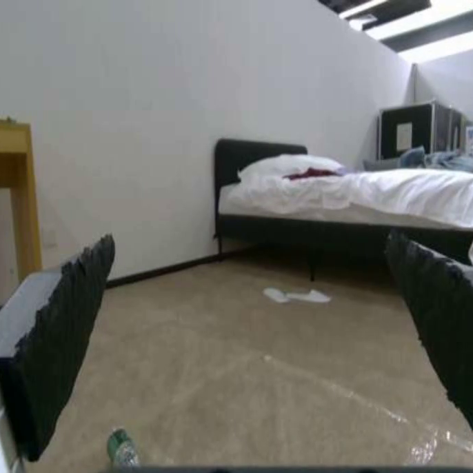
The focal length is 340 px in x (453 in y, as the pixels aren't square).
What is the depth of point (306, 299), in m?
2.036
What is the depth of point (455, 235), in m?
1.734
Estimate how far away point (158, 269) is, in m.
2.659
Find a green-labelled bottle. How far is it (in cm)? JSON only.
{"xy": [121, 448], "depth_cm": 86.3}
